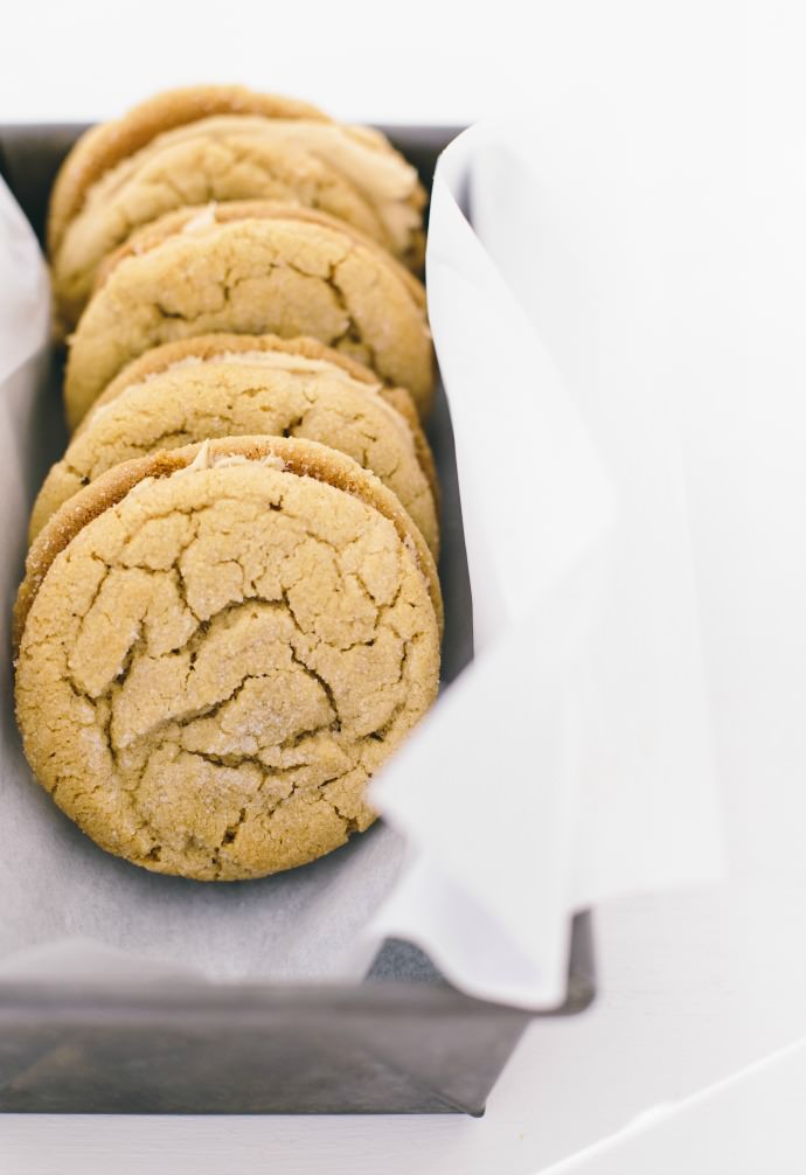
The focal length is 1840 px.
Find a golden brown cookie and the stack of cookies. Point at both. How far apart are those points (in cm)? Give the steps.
Golden brown cookie: pixel (224, 653), depth ≈ 33.2 cm
Stack of cookies: pixel (231, 486), depth ≈ 33.2 cm
Offset across the image ≈ 3.0 cm
Depth offset = 33.2 − 33.2 = 0.0 cm
Total distance = √(offset across the image² + depth offset²) = √(3.0² + 0.0²) = 3.0 cm
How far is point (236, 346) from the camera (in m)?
0.363
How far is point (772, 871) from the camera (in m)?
0.374
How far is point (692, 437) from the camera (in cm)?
43.6
